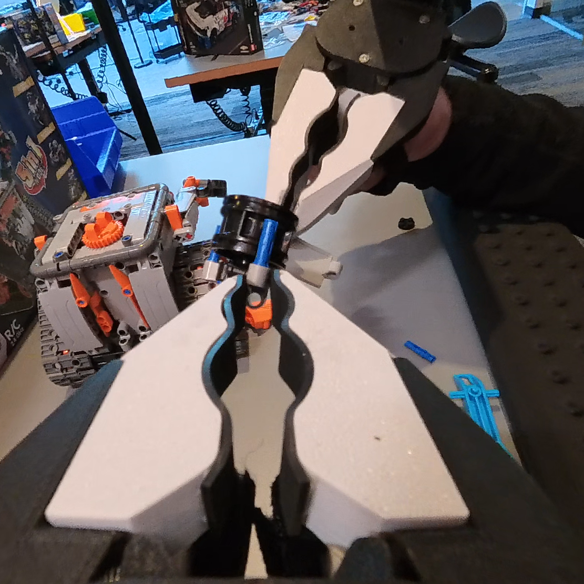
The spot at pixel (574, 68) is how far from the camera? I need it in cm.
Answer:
284.2 cm
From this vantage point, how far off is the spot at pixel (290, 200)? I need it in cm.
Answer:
23.5 cm
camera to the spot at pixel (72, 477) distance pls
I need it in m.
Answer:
0.065 m
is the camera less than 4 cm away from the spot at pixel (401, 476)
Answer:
no
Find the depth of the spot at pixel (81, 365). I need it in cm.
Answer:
30.9 cm
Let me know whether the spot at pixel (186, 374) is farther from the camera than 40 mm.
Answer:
yes
